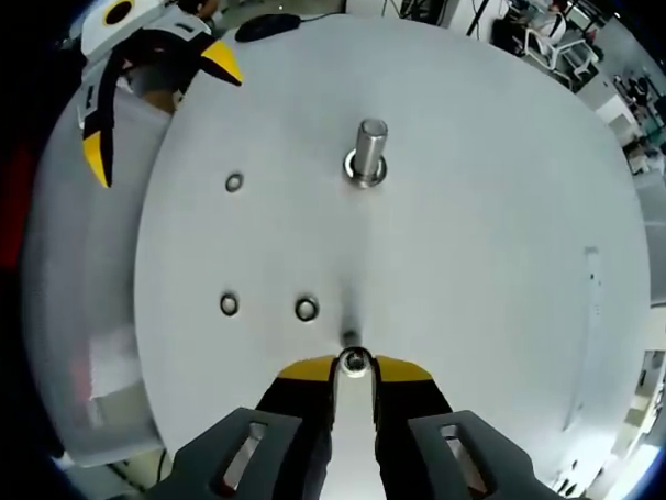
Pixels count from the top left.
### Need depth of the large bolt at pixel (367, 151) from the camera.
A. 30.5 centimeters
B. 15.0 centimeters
B. 15.0 centimeters

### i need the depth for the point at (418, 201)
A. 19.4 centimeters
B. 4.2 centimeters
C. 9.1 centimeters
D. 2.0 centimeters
A. 19.4 centimeters

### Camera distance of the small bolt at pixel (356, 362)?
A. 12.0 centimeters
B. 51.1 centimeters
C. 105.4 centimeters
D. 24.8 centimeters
A. 12.0 centimeters

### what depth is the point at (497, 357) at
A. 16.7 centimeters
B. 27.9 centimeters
A. 16.7 centimeters

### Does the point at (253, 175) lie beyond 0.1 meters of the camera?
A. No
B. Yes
B. Yes

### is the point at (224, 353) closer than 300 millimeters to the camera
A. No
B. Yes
B. Yes

